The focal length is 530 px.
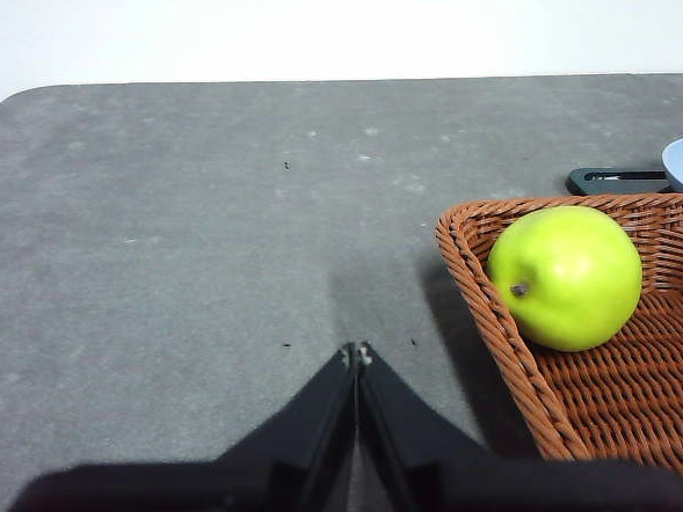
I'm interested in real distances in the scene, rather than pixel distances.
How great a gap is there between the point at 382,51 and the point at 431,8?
3.32 inches

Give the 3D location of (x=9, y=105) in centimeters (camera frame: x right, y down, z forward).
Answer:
(-39.8, -18.1, 64.7)

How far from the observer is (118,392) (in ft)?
0.91

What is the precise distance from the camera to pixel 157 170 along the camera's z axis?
1.624ft

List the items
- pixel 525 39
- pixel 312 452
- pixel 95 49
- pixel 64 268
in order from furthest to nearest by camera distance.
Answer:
pixel 525 39 → pixel 95 49 → pixel 64 268 → pixel 312 452

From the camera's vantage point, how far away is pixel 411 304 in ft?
1.10

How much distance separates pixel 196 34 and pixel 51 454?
58.6 cm

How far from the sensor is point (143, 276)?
0.36 meters

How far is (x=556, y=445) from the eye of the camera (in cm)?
17.5

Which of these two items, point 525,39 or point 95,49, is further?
point 525,39

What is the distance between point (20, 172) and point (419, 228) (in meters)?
0.37

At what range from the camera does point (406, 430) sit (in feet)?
0.28

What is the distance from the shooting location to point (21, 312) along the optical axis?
1.079ft

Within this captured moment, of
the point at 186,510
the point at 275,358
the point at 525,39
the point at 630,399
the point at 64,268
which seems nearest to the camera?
the point at 186,510

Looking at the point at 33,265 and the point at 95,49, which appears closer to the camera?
the point at 33,265

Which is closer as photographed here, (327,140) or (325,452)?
(325,452)

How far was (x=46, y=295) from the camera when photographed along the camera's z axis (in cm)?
34.2

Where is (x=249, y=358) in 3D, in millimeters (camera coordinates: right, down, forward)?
(-51, 58, 297)

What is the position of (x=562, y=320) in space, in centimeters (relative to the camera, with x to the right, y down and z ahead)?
(10.3, 3.0, 24.4)

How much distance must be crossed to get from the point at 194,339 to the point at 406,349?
0.12 m

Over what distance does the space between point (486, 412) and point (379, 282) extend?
120 mm

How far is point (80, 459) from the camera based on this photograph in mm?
245

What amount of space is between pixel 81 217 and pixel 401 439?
40.6 centimetres
